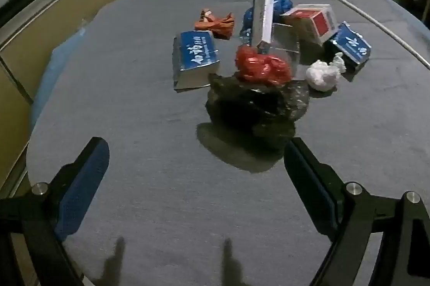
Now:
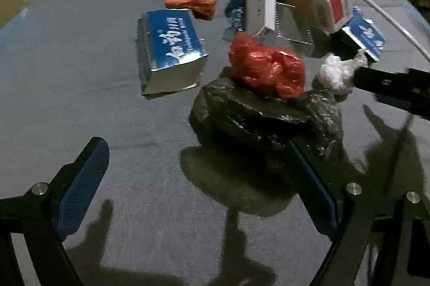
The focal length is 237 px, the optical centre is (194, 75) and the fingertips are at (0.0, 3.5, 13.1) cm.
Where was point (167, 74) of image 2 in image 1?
[191, 74]
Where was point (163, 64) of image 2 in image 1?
[188, 67]
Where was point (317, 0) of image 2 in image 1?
[305, 19]
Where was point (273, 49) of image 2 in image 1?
[266, 55]
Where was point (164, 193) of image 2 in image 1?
[183, 152]
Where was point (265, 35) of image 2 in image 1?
[263, 46]
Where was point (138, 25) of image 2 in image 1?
[174, 42]
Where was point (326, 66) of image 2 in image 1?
[311, 68]
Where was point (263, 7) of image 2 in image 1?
[262, 26]
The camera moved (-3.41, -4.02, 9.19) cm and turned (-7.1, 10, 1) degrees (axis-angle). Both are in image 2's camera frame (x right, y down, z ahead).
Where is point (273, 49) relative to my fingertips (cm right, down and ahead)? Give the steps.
In image 1: (266, 55)
Lens distortion: small
With the camera's turn undone = (266, 55) rotated by (7.1, -10, -1) degrees = (223, 25)
Shift in x = 223 - 273 = -50 px
Pixels from centre = 223 - 194 = 29 px
Depth = (focal length × move right - pixels from centre × move ahead) / shift = (237 × (-3.41) - 29 × 9.19) / (-50) = (-808.17 - 266.51) / (-50) = -1074.68 / (-50) = 21.5 cm
Right of the camera ≈ 7.5 cm
Down from the camera ≈ -2.5 cm
Offset = (right, down, depth) - fingertips = (7.5, -2.5, 21.5) - (0.0, 3.5, 13.1) = (7.5, -6.0, 8.4) cm
Between the fingers? no
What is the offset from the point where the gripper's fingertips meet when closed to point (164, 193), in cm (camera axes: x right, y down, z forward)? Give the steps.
In image 1: (183, 152)
Lens distortion: too large to triangulate
Depth by eye ≈ 17.6 cm
Right of the camera ≈ -2.4 cm
Down from the camera ≈ 9.6 cm
Offset = (right, down, depth) - fingertips = (-2.4, 9.6, 17.6) - (0.0, 3.5, 13.1) = (-2.4, 6.1, 4.5) cm
Between the fingers? no
